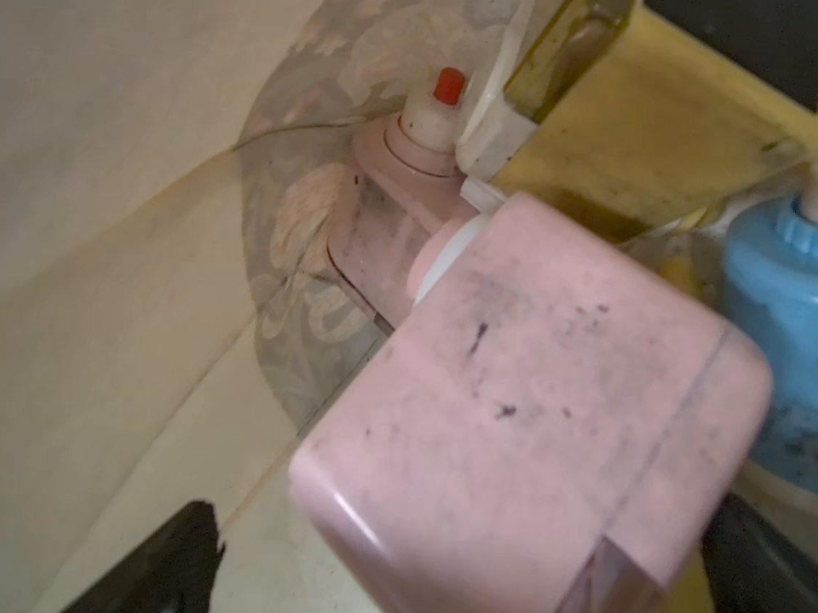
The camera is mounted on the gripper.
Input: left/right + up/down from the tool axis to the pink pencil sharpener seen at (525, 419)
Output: Right: 0.012 m and up: 0.028 m
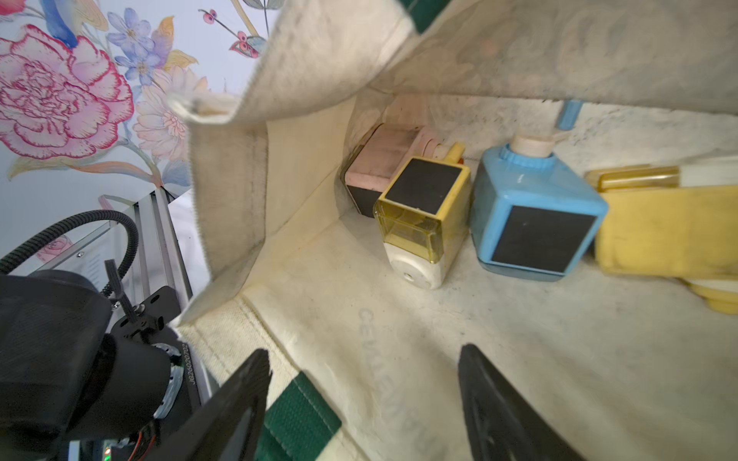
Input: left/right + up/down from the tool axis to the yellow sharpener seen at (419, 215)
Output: Right: 0.037 m and up: 0.016 m
